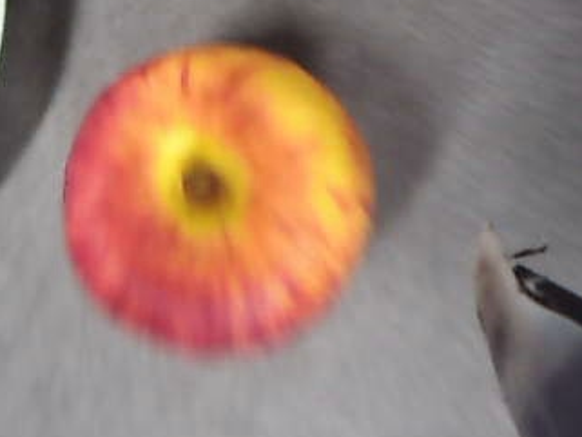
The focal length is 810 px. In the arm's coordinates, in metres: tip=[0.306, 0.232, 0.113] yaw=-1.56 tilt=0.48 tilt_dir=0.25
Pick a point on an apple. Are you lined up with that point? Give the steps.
Apple: at (218, 193)
Going straight down, the gripper lands at: (230, 254)
Offset right in the picture ≈ -0.003 m
Offset up in the picture ≈ 0.013 m
Picture right, in the arm's axes = (cos(yaw), sin(yaw)) = (cos(-1.56), sin(-1.56)) = (0.011, -1.000)
Picture up, in the arm's axes = (-sin(yaw), cos(yaw)) = (1.000, 0.011)
Move = offset right · picture right + offset up · picture up = -0.003 · (0.011, -1.000) + 0.013 · (1.000, 0.011) = (0.013, 0.003) m
Goal = tip + move = (0.306, 0.232) + (0.013, 0.003) = (0.319, 0.235) m
Length of the move = √(0.013² + 0.003²) = 0.013 m
Lined up (within 0.02 m)? 0.013 < 0.02, so yes
